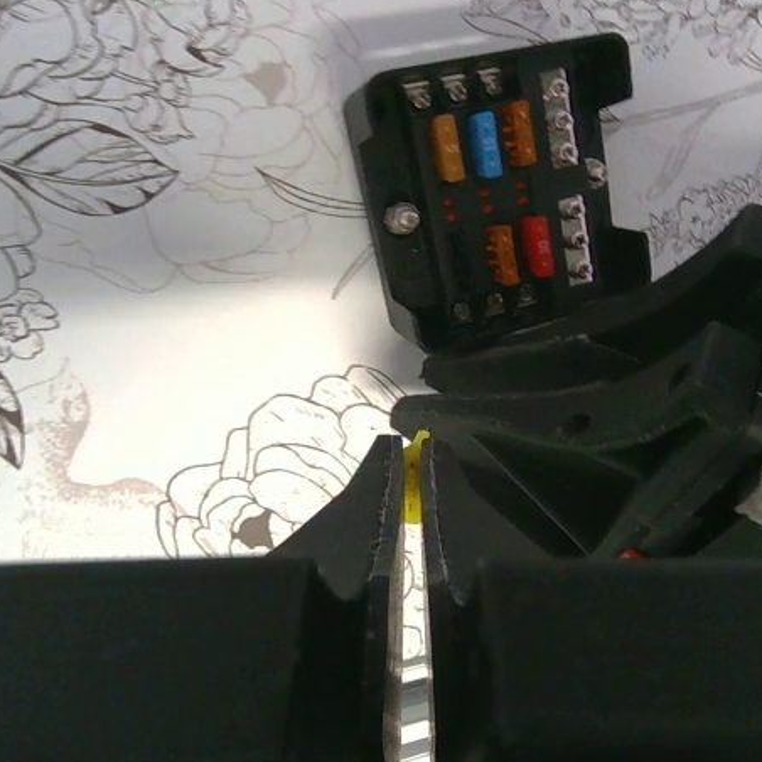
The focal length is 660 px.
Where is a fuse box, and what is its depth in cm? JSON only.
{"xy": [479, 150], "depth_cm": 20.1}
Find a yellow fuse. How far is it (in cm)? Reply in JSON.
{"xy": [445, 134], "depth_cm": 19.6}
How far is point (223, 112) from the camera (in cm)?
20.5
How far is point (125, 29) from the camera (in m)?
0.191
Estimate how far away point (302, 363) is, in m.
0.232
